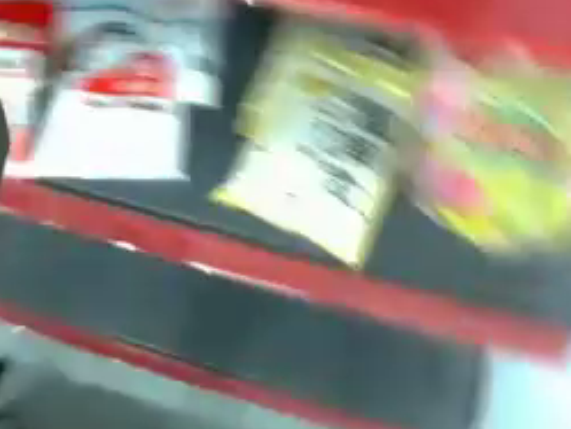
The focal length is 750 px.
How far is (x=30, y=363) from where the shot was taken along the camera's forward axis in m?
1.141

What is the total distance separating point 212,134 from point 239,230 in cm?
10.1

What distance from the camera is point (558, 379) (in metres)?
1.148

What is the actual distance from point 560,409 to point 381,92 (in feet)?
2.098

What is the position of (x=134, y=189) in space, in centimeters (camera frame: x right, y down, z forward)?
(-13.8, -2.3, 69.3)

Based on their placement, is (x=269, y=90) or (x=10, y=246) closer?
(x=269, y=90)

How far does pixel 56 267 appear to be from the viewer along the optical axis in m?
1.097

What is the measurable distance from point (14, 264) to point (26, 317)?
0.080 m

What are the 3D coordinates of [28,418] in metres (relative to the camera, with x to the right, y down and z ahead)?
(-0.376, 0.299, 1.120)

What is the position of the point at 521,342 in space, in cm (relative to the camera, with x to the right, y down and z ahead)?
(20.7, 11.1, 69.2)

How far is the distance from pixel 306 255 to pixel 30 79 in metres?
0.306

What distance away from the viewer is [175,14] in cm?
71.3

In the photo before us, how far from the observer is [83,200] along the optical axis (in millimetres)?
690

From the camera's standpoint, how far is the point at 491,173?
61.7 centimetres

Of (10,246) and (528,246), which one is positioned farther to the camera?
(10,246)

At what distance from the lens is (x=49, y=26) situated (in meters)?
0.709

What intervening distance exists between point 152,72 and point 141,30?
0.045m

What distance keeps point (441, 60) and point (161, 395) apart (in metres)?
0.739

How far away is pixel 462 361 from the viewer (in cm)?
106.9

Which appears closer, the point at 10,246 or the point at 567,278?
the point at 567,278

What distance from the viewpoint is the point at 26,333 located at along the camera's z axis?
1.151m
